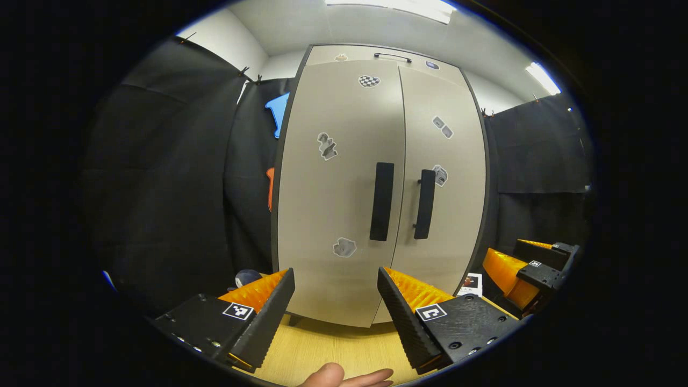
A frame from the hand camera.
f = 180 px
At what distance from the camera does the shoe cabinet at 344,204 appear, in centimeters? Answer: 29.3
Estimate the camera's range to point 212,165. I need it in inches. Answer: 25.7
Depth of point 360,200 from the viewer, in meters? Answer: 0.289
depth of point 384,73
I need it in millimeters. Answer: 274
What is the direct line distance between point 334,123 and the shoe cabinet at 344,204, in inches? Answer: 6.6
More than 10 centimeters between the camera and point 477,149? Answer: Yes.
